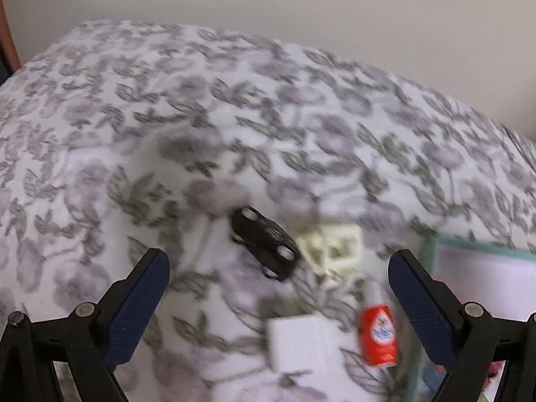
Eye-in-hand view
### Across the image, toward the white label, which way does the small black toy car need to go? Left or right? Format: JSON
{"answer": "right"}

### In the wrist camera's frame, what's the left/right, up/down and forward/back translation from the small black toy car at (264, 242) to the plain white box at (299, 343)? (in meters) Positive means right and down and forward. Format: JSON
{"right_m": 0.026, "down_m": 0.065, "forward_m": -0.045}

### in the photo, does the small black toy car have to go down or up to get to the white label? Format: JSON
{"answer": "down"}

